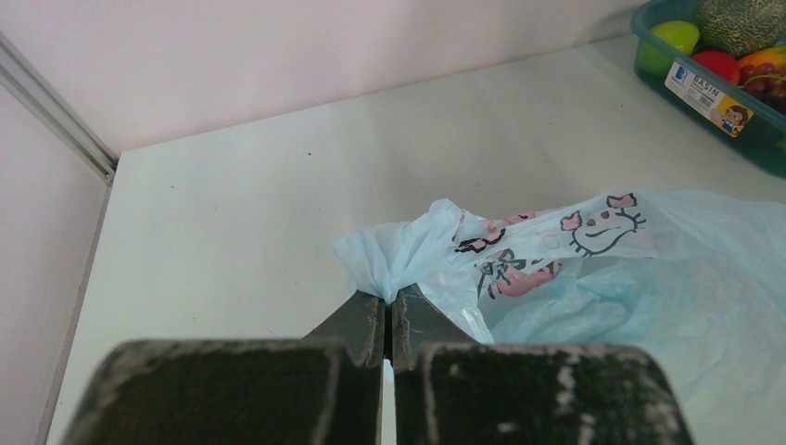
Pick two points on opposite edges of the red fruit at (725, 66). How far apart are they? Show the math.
Physical span ≈ 5.5 cm
Edges: (703, 52), (739, 75)
Apparent span = sqrt((739 - 703)^2 + (75 - 52)^2) = 43 px
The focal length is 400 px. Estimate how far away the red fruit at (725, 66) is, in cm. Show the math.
Depth = focal length * physical span / apparent span = 400 * 5.5 / 43 = 51.2 cm
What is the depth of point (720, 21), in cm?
56.4
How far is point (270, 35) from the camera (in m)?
0.567
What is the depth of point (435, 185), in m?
0.542
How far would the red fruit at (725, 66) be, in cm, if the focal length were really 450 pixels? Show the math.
Depth = focal length * physical span / apparent span = 450 * 5.5 / 43 = 57.6 cm
